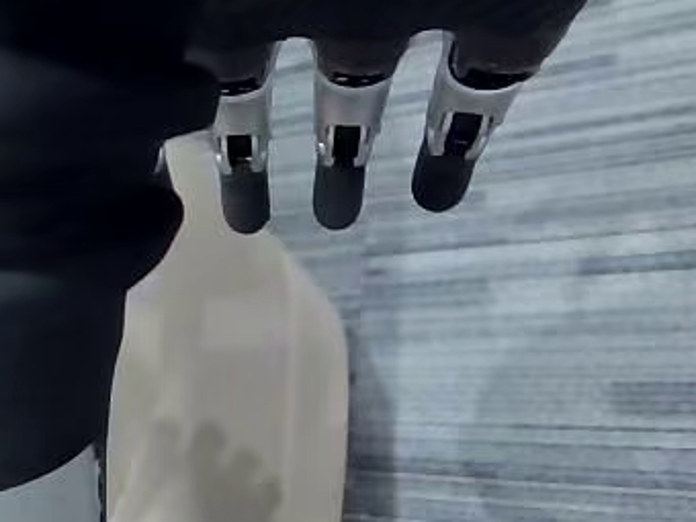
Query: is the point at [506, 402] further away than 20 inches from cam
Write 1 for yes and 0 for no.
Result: 1
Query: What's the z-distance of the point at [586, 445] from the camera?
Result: 23.0 inches
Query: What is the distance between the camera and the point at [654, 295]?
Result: 24.7 inches
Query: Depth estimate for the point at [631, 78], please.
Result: 28.4 inches
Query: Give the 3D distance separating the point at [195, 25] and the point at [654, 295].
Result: 25.2 inches
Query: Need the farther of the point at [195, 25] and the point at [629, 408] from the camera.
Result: The point at [629, 408]
